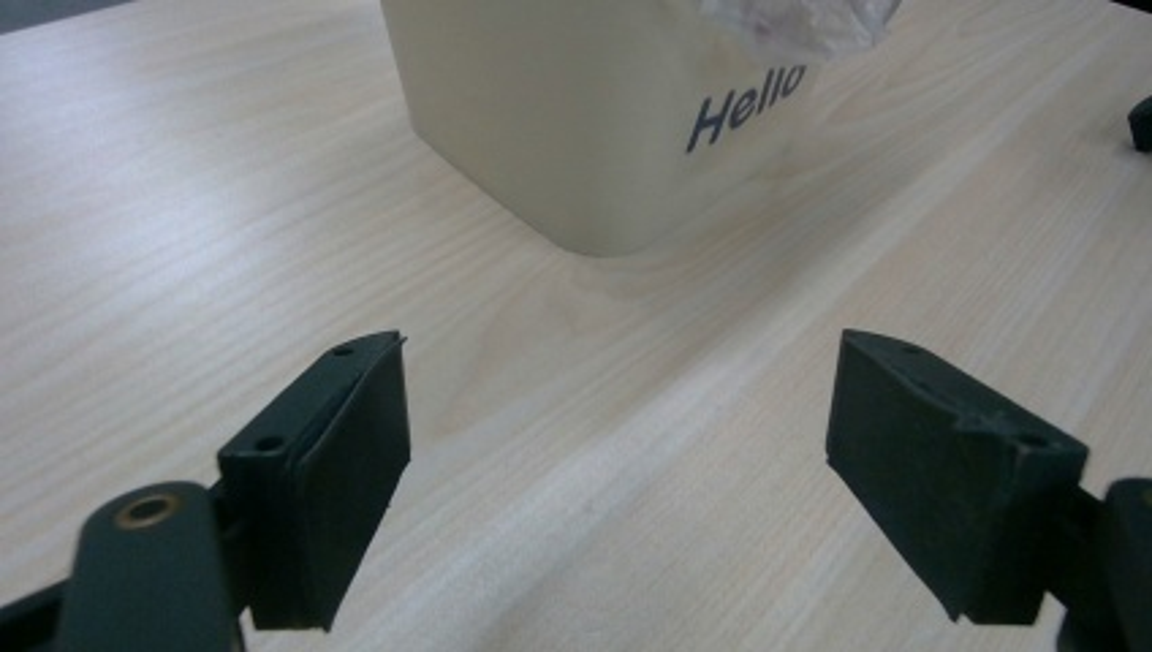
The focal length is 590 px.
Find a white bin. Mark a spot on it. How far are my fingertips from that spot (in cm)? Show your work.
Where the fingertips would meet: at (626, 365), depth ≈ 11.4 cm
White bin: at (593, 101), depth ≈ 17.4 cm
Forward = object depth - fingertip depth = 17.4 - 11.4 = 6.0 cm
Right of the fingertips ≈ -0.4 cm
Down from the fingertips ≈ -7.4 cm
Distance = sqrt(forward^2 + right^2 + down^2) = sqrt(6.0^2 + (-0.4)^2 + (-7.4)^2) = 9.5 cm
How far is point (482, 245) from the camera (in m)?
0.23
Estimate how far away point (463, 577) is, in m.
0.15
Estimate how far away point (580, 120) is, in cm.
18.1
